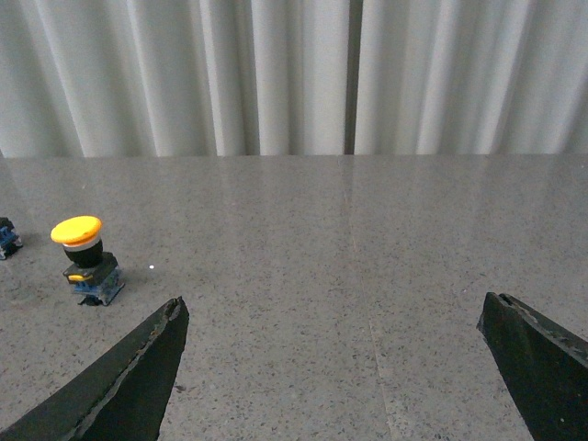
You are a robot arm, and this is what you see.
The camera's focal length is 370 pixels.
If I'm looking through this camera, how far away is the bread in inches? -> Bread not visible.
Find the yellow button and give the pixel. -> (84, 260)
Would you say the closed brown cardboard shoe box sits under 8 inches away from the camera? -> Closed brown cardboard shoe box not visible.
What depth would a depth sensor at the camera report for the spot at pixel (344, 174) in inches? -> About 23.5 inches.
